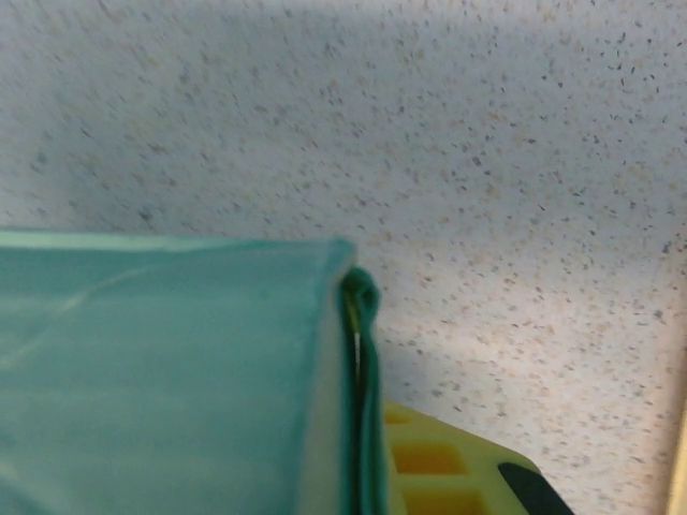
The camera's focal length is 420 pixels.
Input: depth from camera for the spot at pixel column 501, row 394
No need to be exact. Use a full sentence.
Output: The spot at pixel column 501, row 394 has a depth from the camera of 20 centimetres.
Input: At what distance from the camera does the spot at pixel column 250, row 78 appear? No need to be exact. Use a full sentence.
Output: The estimated depth of the spot at pixel column 250, row 78 from the camera is 21 centimetres.
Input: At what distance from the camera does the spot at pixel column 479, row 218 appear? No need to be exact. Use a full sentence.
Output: The distance from the camera to the spot at pixel column 479, row 218 comes out to 20 centimetres.
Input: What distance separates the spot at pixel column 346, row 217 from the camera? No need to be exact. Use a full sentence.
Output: The estimated depth of the spot at pixel column 346, row 217 from the camera is 21 centimetres.
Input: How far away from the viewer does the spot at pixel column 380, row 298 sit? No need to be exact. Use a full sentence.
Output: The spot at pixel column 380, row 298 lies at roughly 20 centimetres from the camera.
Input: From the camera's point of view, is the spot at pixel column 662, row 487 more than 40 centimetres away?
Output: no
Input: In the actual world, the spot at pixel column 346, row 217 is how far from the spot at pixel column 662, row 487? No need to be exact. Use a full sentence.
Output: Measured point to point, the spot at pixel column 346, row 217 and the spot at pixel column 662, row 487 are 19 centimetres apart.
